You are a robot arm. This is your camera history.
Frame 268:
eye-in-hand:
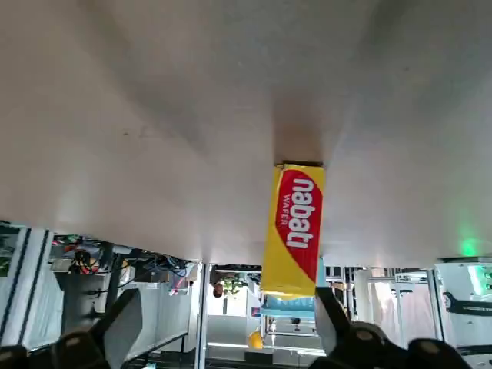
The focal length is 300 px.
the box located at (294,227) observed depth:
7.8 inches
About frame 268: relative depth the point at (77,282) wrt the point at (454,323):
11.9 inches
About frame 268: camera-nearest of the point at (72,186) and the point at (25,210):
the point at (72,186)
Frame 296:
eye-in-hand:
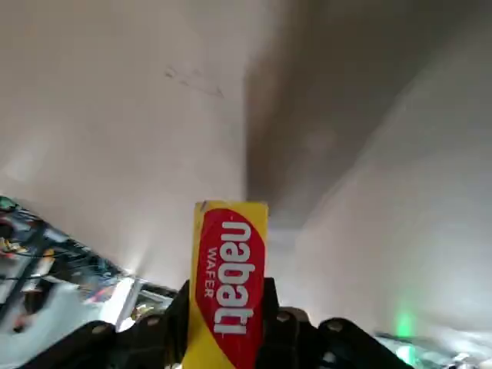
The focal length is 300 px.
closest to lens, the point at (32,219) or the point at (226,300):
the point at (226,300)
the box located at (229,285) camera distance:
4.8 inches
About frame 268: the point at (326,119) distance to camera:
6.1 inches
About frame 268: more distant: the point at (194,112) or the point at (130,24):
the point at (194,112)
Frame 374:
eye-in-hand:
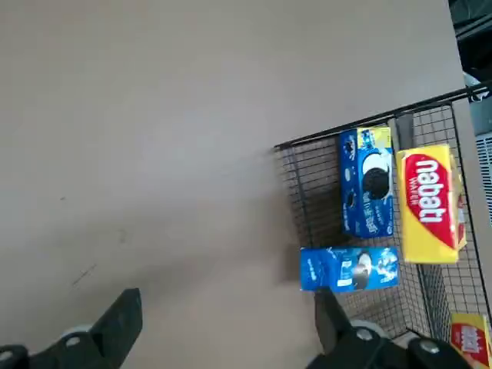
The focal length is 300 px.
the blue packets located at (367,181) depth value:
18.2 inches
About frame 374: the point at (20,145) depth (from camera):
15.8 inches
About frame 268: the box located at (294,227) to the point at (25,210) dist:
16.0 inches
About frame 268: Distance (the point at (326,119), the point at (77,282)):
48.0 inches
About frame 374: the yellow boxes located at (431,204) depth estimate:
8.9 inches
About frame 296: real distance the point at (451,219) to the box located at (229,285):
6.7 inches
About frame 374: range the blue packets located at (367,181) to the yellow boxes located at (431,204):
9.5 inches
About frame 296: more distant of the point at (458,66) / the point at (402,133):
the point at (402,133)
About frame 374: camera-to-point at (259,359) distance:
19.3 inches
